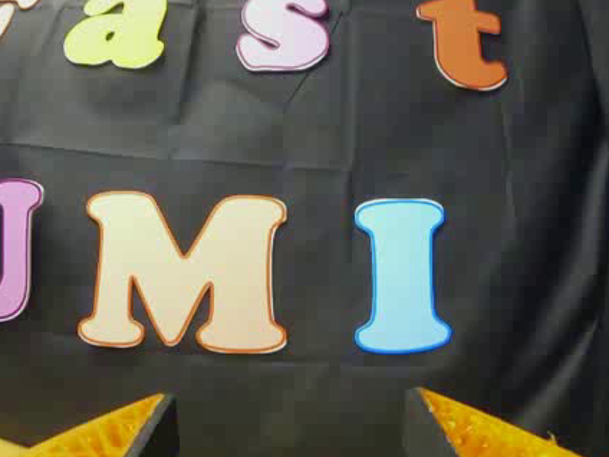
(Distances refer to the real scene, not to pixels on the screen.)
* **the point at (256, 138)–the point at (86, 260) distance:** 0.40 metres
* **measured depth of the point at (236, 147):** 0.83 metres
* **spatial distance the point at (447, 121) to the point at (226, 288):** 0.56 metres
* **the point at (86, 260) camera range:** 0.76 metres
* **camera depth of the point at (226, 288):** 0.78 metres
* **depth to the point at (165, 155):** 0.81 metres
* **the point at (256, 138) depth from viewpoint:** 0.84 metres
